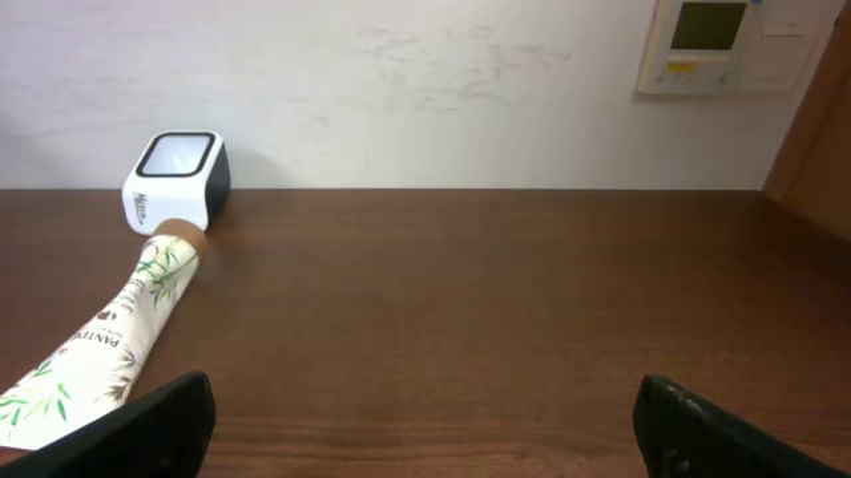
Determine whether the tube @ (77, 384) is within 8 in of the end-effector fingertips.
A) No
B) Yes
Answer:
A) No
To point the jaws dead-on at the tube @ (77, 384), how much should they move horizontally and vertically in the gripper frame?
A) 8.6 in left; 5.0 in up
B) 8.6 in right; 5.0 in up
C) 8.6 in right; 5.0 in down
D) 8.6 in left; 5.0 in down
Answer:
D) 8.6 in left; 5.0 in down
